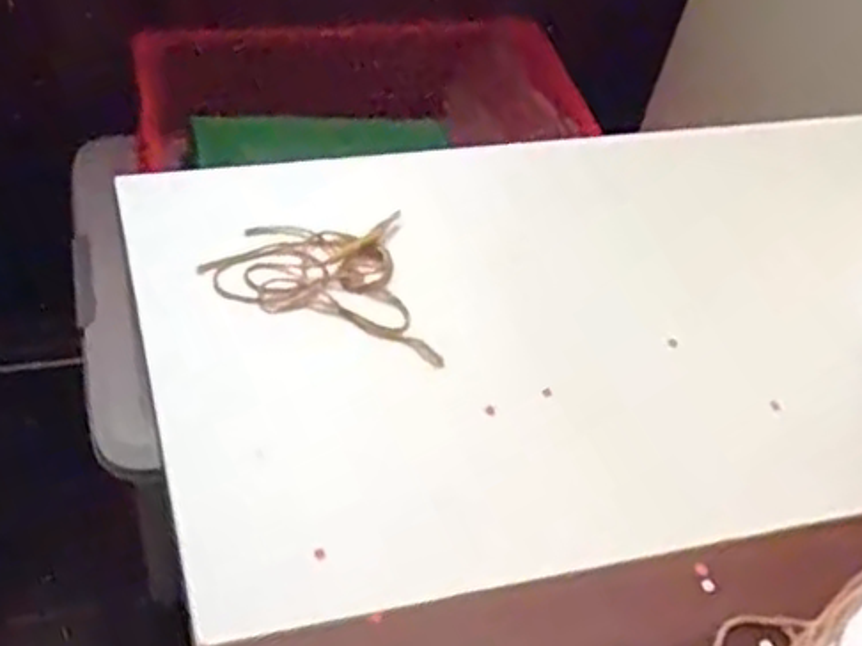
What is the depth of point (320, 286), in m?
0.55
